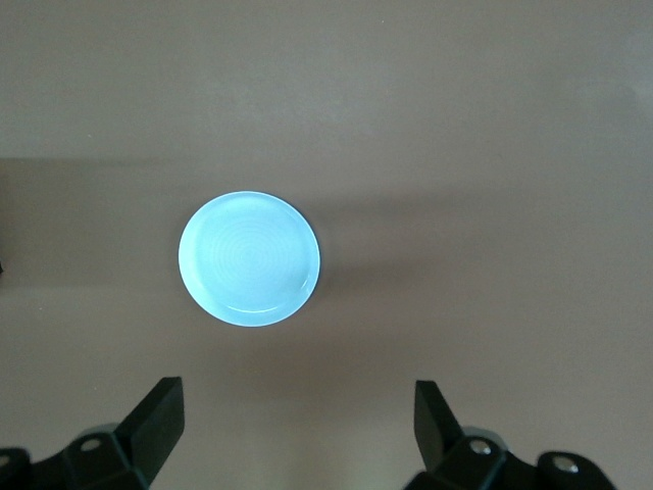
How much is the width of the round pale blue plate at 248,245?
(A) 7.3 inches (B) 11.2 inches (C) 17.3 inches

(A)

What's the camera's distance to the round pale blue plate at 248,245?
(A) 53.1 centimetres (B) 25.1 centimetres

(A)

